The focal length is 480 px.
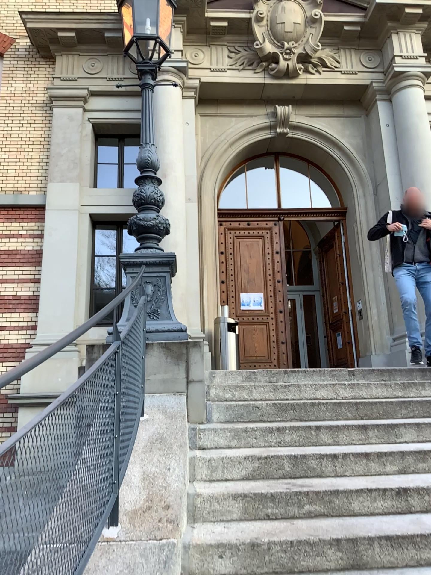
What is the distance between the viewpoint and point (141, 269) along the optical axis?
3883 millimetres

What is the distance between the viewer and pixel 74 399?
170 centimetres

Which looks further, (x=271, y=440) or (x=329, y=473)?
(x=271, y=440)

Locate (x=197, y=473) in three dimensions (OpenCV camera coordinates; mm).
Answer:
(-95, 1070, 2650)

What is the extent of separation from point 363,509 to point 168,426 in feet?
4.01

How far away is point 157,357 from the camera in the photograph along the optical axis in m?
3.52

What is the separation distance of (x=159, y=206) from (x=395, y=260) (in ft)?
7.85

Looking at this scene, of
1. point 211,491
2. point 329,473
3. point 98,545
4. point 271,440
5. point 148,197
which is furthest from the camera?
point 148,197

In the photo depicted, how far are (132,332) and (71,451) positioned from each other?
0.82 meters

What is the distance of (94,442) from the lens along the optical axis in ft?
6.11

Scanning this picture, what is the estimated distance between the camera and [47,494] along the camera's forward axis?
1.46 meters

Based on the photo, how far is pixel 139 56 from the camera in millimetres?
4602

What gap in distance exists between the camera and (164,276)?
394 centimetres

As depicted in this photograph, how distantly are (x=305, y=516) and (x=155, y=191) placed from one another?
2866mm

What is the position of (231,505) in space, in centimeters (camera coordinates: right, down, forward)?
(8, 111, 237)

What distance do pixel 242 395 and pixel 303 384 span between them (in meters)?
0.56

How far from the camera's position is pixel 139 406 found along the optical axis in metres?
2.48

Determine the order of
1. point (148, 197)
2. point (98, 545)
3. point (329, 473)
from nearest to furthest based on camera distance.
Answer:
point (98, 545) → point (329, 473) → point (148, 197)

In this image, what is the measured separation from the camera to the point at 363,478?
2572 mm

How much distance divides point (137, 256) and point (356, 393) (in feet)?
6.78

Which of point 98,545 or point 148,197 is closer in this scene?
point 98,545

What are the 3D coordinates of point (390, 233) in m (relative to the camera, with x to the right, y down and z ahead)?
(1.77, -0.48, 4.80)
